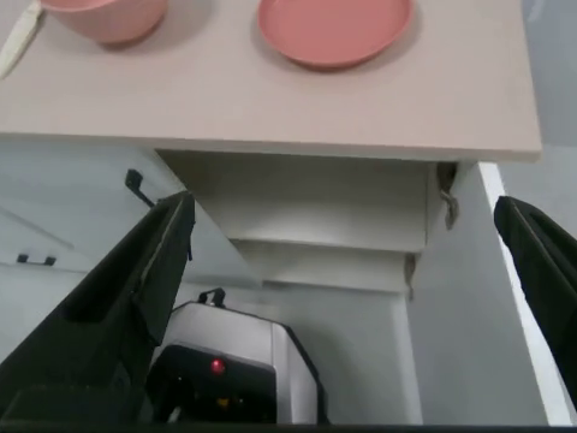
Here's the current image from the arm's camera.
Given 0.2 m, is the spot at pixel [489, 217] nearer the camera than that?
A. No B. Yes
A. No
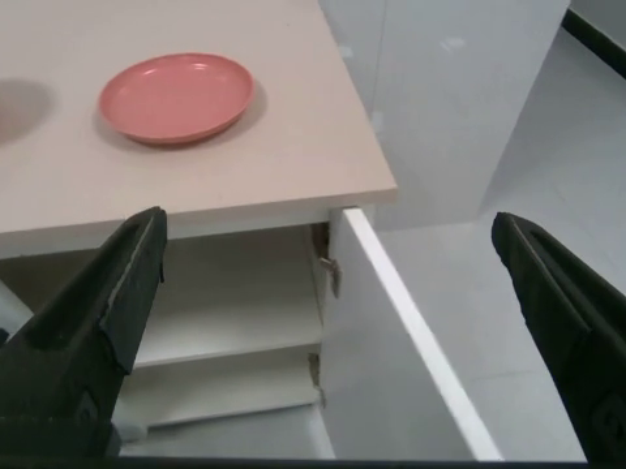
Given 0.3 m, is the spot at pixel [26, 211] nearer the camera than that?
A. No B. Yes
A. No
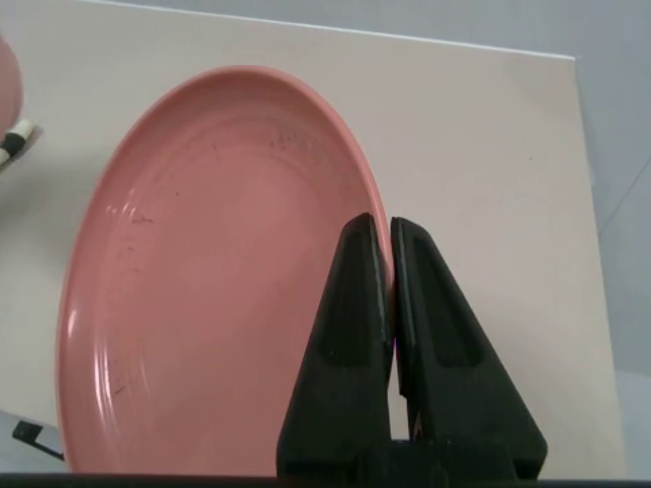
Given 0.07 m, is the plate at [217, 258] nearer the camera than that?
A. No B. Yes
A. No
